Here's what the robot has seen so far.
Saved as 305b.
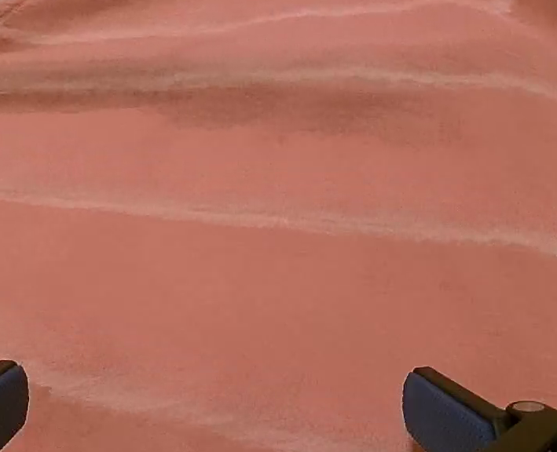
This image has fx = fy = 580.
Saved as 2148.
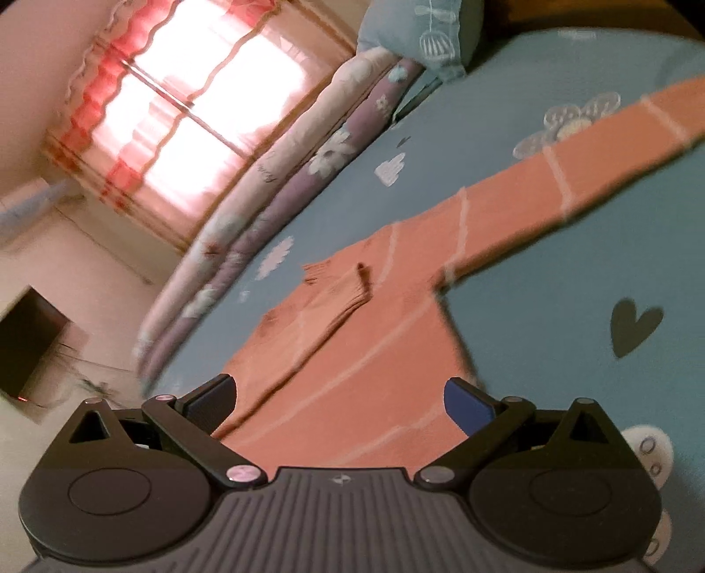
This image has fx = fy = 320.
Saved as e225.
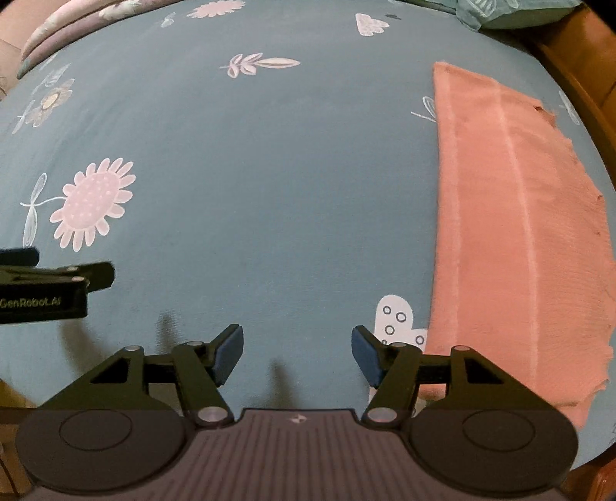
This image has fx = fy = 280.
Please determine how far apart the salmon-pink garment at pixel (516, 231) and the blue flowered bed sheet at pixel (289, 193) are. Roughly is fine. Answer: 23 centimetres
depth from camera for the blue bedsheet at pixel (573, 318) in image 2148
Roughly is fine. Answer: 18 centimetres
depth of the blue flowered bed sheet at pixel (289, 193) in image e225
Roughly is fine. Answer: 26 centimetres
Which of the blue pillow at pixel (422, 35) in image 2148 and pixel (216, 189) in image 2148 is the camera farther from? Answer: pixel (216, 189) in image 2148
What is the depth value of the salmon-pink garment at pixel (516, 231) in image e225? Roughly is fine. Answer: 23 centimetres
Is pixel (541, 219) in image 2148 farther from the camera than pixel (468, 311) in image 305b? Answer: yep
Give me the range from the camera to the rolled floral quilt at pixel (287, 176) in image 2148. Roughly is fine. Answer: 92 centimetres
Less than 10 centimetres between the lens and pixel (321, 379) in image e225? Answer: nope
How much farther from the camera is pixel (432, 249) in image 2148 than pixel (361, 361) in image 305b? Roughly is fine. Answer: 14 centimetres
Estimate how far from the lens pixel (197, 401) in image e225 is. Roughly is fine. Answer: 6 centimetres
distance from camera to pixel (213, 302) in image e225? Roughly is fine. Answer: 22 centimetres
